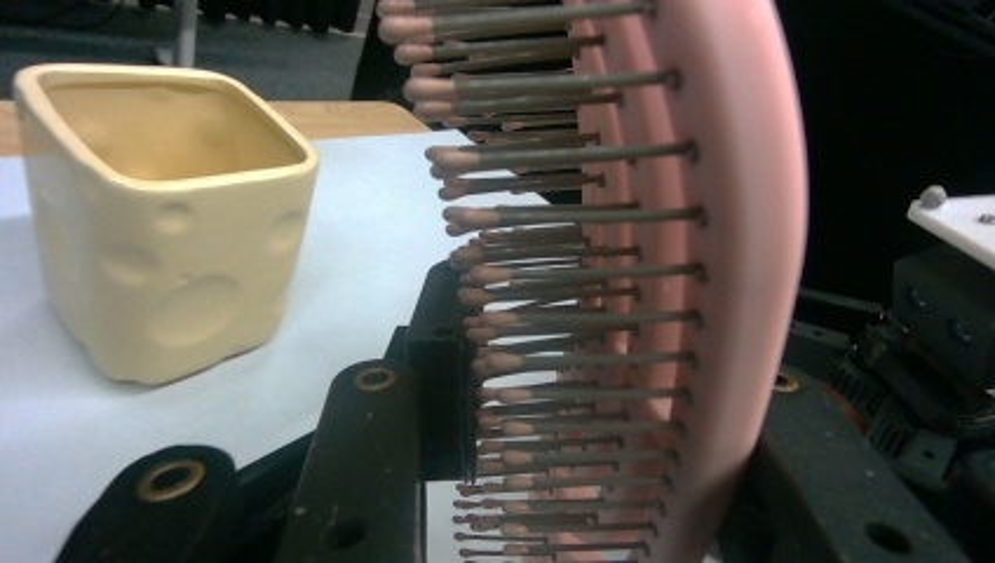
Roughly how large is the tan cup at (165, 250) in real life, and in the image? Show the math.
Physical span: about 13.4 cm
Edge pixels: (165, 69), (165, 381)
Span in pixels = 381 - 69 = 312 px
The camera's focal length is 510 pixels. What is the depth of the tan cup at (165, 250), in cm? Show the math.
Distance from the camera = focal length * physical span / span in pixels = 510 * 13.4 / 312 = 21.9 cm
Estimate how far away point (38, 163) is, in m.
0.178
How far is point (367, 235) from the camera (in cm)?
37.2
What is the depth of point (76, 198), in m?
0.168
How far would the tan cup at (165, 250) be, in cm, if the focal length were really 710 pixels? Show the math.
Distance from the camera = focal length * physical span / span in pixels = 710 * 13.4 / 312 = 30.5 cm
